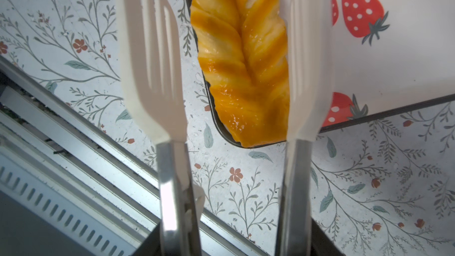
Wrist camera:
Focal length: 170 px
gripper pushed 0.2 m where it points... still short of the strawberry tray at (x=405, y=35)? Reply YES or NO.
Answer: NO
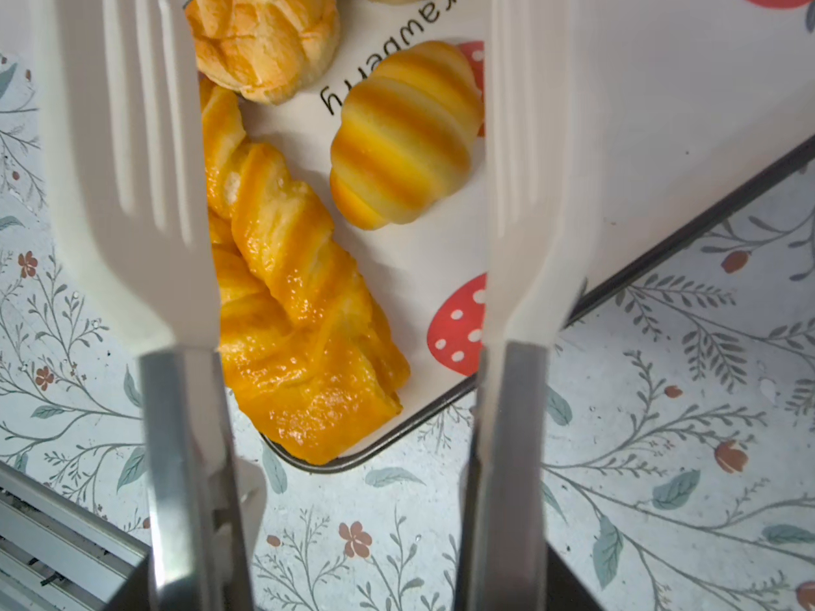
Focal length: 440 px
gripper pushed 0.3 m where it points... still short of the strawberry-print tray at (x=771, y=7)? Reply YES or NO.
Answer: NO
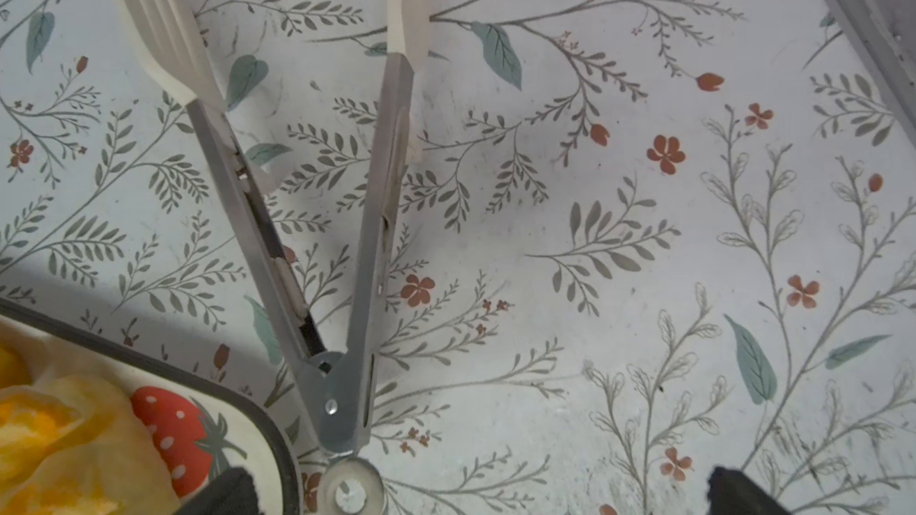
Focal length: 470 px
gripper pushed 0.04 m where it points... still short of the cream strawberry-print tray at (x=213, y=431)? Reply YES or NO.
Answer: YES
